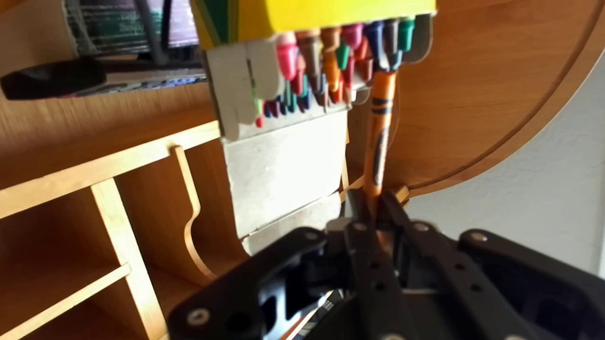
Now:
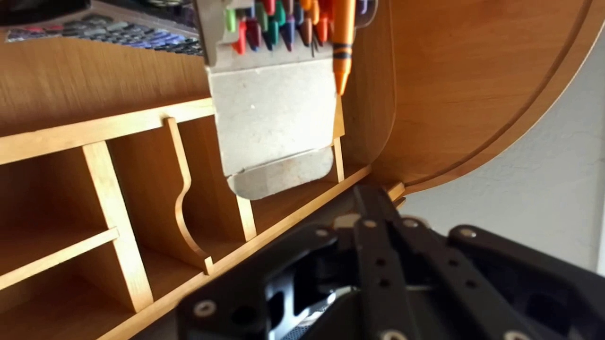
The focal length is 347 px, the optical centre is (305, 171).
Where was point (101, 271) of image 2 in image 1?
[113, 301]
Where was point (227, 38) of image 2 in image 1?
[255, 118]
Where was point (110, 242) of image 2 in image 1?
[123, 278]
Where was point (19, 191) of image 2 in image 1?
[24, 221]
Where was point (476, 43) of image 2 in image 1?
[483, 48]
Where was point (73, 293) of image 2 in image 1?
[85, 320]
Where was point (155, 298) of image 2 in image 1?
hidden
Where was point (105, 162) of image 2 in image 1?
[114, 198]
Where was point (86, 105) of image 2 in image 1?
[86, 127]
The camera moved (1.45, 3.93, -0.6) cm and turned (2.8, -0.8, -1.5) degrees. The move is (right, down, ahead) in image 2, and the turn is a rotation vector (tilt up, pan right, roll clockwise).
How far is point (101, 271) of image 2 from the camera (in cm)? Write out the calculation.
Match in image 1: (113, 301)
Lens distortion: small
With the camera's turn undone = (113, 301) rotated by (-2.8, 0.8, 1.5) degrees = (112, 314)
Disparity in y = 314 − 271 = 43 px
Pixels from centre = 314 − 171 = 143 px
Depth = (focal length × move down − pixels from centre × move ahead) ÷ disparity = (347 × 3.93 − 143 × (-0.6)) ÷ 43 = (1363.71 − (-85.8)) ÷ 43 = 1449.51 ÷ 43 = 33.7 cm
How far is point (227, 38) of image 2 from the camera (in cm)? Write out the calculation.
Match in image 1: (255, 118)
Lens distortion: small
With the camera's turn undone = (255, 118) rotated by (-2.8, 0.8, 1.5) degrees = (261, 134)
Disparity in y = 134 − 38 = 96 px
Pixels from centre = 134 − 171 = -37 px
Depth = (focal length × move down − pixels from centre × move ahead) ÷ disparity = (347 × 3.93 − (-37) × (-0.6)) ÷ 96 = (1363.71 − 22.2) ÷ 96 = 1341.51 ÷ 96 = 14.0 cm
